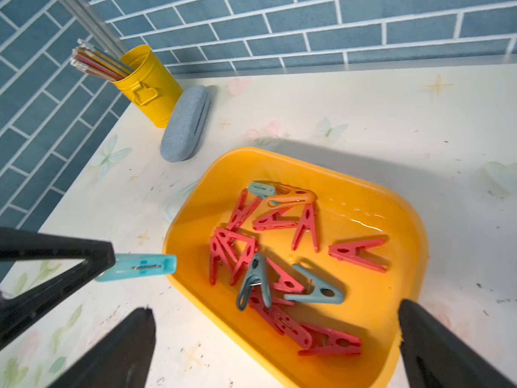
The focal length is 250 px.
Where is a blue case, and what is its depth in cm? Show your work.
Pixel: (186, 123)
Edge pixels: (171, 162), (201, 85)
Size in pixels = sqrt((201 - 171)**2 + (162 - 85)**2) = 83 px
Real size ~ 15.3 cm
Depth = focal length * real size / size in pixels = 250 * 15.3 / 83 = 46.1 cm
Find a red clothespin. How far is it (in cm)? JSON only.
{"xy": [344, 252], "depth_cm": 27.2}
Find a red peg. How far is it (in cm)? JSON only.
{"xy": [307, 223], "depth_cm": 29.8}
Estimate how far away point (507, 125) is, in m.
0.283
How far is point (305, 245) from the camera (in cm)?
29.6
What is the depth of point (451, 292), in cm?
22.7
